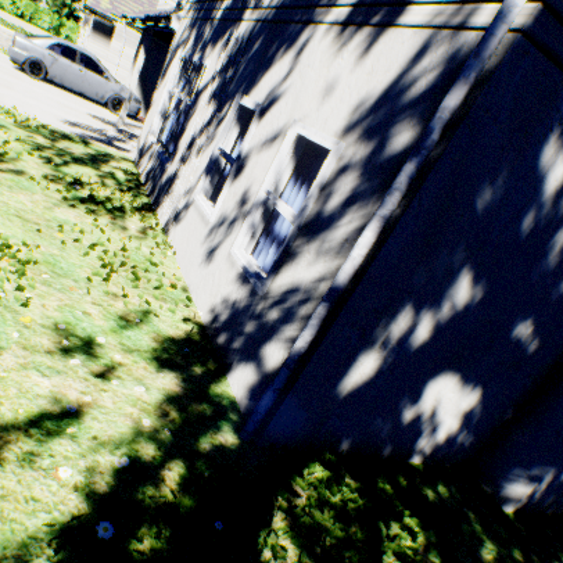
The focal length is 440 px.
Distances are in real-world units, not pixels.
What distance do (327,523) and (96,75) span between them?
17.6m

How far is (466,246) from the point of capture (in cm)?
368

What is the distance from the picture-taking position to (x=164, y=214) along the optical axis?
8.14 metres

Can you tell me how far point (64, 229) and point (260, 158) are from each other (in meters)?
2.90

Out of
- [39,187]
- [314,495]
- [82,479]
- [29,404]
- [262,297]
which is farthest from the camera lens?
[39,187]

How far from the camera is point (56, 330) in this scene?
3.92 m

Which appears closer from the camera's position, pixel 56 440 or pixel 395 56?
pixel 56 440

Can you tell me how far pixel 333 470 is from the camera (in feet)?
13.5

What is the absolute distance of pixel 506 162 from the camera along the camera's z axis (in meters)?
3.41

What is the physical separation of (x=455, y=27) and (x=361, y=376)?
271cm

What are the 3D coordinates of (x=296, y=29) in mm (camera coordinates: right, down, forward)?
(124, -2927, 5503)

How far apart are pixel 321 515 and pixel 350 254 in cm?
213

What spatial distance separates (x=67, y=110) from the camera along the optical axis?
13503 mm

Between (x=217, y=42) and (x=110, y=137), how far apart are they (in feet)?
20.4

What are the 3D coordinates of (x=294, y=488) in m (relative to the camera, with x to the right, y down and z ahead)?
(0.10, 1.77, 3.70)

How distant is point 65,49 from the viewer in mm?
15781

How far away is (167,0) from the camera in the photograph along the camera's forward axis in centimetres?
1431

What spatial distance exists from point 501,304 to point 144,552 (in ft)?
11.6

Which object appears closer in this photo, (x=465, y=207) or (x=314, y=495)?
(x=465, y=207)

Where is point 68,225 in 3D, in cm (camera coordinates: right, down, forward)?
(-309, -80, 613)

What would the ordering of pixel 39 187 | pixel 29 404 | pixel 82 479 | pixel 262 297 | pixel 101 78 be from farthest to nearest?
pixel 101 78, pixel 39 187, pixel 262 297, pixel 29 404, pixel 82 479

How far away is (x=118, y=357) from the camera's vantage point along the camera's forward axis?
13.0ft

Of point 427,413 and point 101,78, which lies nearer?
point 427,413
